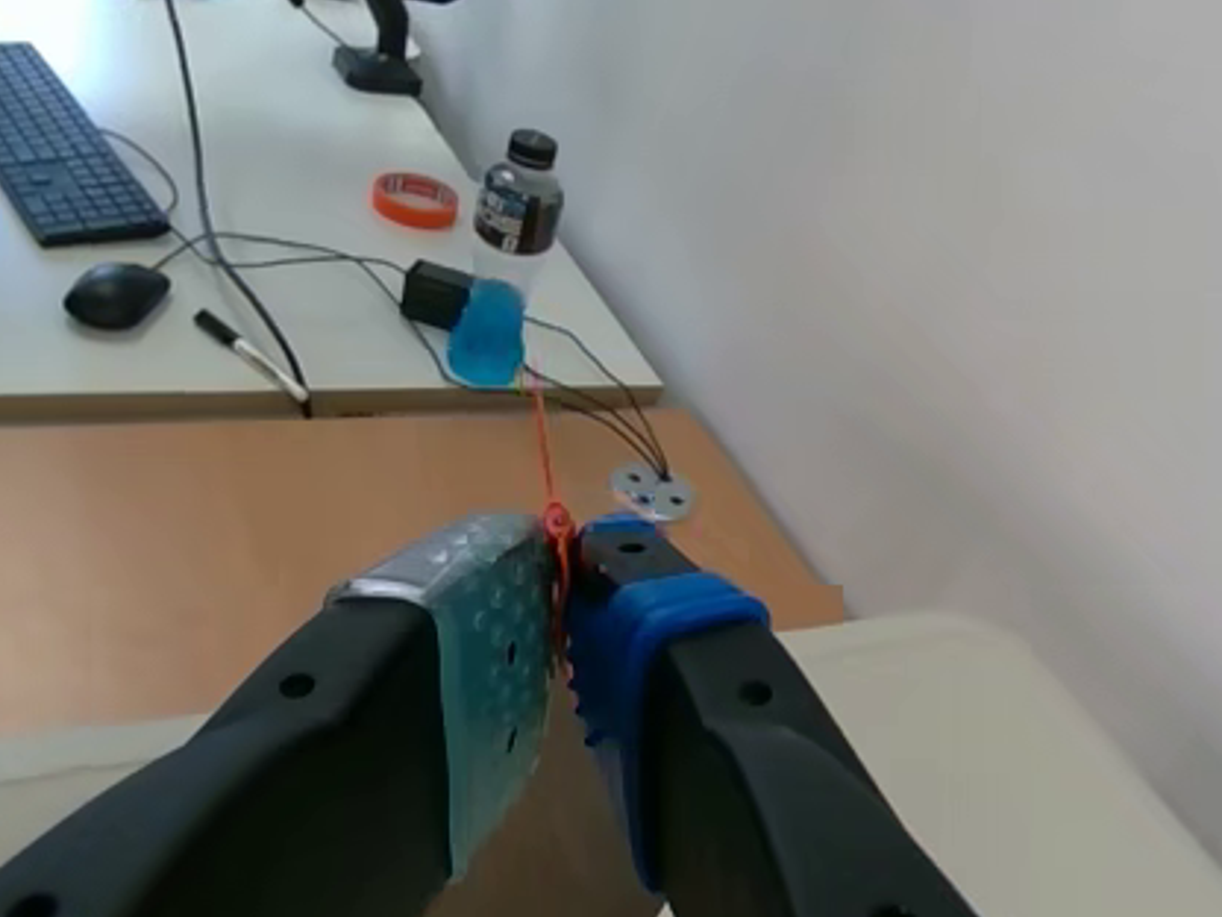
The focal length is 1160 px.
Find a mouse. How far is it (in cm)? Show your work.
Location: (116, 295)
Edges: (91, 269), (143, 321)
Size in pixels = √((143 − 91)² + (321 − 269)²) = 74 px
True size ≈ 6.1 cm
Distance = focal length × true size / size in pixels = 1160 × 6.1 / 74 = 95.6 cm
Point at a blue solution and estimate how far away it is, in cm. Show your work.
Location: (489, 339)
Edges: (486, 280), (486, 386)
Size in pixels = 386 − 280 = 106 px
True size ≈ 9.3 cm
Distance = focal length × true size / size in pixels = 1160 × 9.3 / 106 = 101.8 cm
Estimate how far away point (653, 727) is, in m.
0.105
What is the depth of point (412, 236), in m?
1.188
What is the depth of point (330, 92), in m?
1.407
